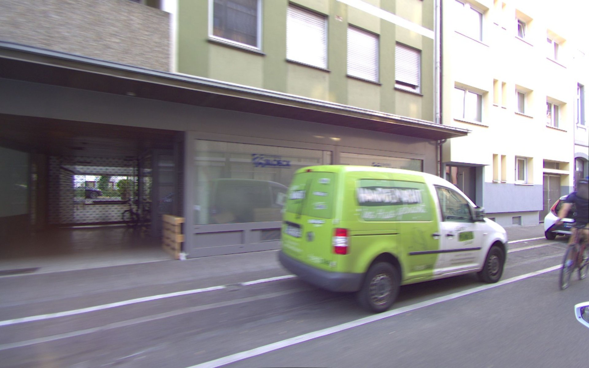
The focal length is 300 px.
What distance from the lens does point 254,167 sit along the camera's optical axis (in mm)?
6964

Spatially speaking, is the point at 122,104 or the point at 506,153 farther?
the point at 506,153

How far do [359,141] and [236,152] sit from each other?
355 centimetres

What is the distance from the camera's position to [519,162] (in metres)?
13.9

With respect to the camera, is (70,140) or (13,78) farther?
(70,140)

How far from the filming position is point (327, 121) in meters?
7.85

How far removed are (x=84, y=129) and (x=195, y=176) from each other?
2584 mm

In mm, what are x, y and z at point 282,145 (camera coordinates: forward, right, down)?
(7336, -345, -952)

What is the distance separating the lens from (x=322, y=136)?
7852 millimetres

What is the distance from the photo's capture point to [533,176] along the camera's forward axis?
13.7 metres

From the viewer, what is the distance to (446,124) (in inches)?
339

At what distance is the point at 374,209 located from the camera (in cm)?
382

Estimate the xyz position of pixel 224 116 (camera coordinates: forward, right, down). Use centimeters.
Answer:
(646, -155, -143)

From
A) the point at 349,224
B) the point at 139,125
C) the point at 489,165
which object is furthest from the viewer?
the point at 489,165

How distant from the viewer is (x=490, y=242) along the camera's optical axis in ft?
17.7

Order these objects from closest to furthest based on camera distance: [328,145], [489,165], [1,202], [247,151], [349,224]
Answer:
[349,224]
[247,151]
[328,145]
[1,202]
[489,165]

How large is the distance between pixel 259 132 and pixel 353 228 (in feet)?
13.0

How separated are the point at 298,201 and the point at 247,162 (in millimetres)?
2956

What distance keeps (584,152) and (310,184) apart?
70.0 ft

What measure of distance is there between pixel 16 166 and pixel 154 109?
20.1 feet

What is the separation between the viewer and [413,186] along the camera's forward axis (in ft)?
14.1

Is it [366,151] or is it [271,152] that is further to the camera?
[366,151]

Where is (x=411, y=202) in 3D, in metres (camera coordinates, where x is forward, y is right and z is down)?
(4.19, 1.59, 0.22)
